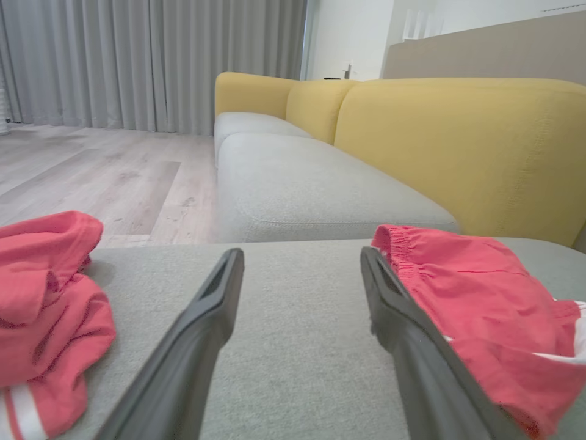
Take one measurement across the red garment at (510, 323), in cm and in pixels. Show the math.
Physical size ~ 19.1 cm
Opposite edges: (405, 226), (581, 389)
Size in the image = sqrt((581 - 405)**2 + (389 - 226)**2) = 240 px
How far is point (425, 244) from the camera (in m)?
0.31
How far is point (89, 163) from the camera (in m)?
1.88
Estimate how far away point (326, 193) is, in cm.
68.6
